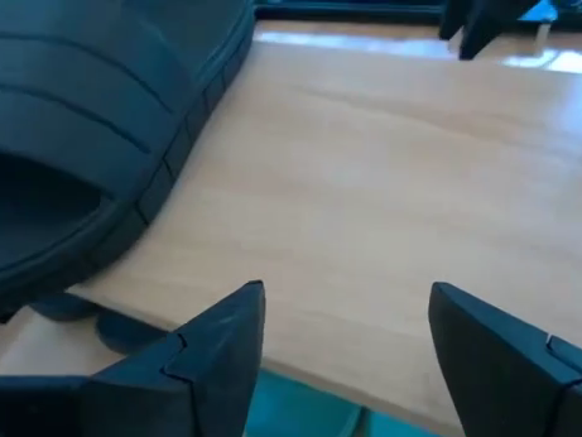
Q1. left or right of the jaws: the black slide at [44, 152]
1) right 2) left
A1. 2)

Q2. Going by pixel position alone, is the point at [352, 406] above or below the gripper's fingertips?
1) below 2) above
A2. 1)

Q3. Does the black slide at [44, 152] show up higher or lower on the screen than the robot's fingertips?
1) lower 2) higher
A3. 2)

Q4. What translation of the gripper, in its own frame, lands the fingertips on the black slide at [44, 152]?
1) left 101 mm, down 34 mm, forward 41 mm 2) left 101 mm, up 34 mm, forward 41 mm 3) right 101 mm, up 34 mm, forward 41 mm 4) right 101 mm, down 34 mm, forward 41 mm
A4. 2)

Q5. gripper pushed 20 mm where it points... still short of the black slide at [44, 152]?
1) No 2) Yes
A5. 2)

